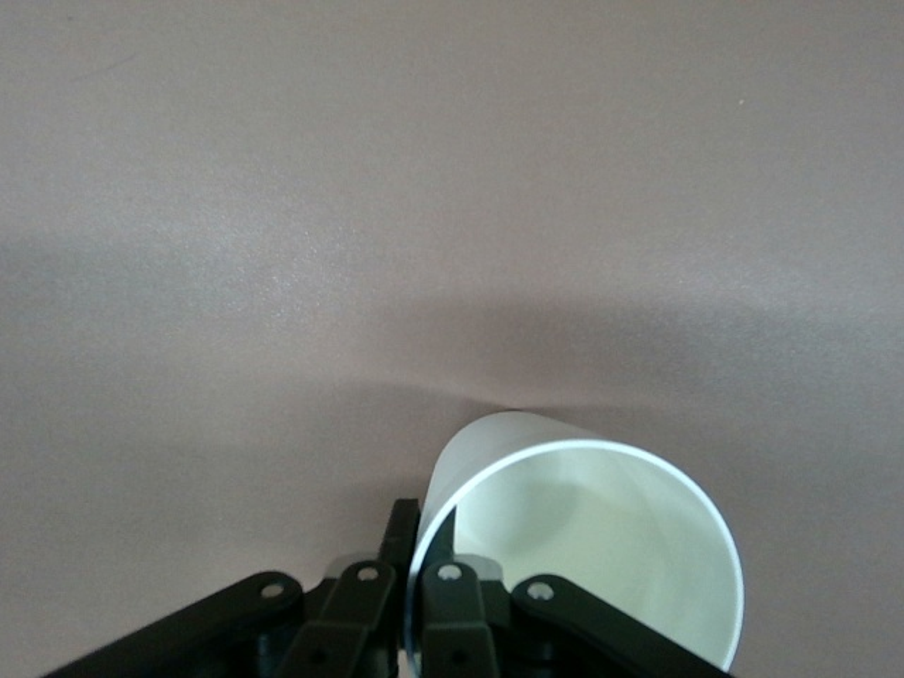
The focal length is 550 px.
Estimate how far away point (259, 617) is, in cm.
10.3
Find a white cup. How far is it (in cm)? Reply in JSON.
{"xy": [551, 497], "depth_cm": 20.7}
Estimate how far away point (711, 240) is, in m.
0.199
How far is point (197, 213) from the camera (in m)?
0.196
